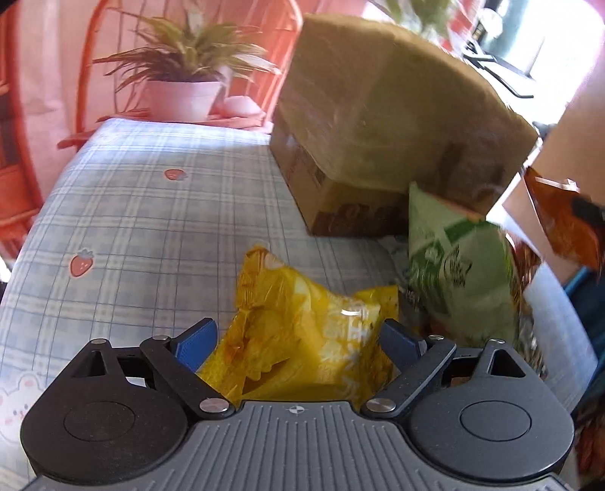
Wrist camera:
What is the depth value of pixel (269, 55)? About 43.9 cm
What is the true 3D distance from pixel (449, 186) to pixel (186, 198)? About 28.8 cm
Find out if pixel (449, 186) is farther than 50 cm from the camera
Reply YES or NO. NO
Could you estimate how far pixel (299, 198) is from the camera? About 31.7 cm
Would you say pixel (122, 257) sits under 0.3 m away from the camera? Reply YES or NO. YES
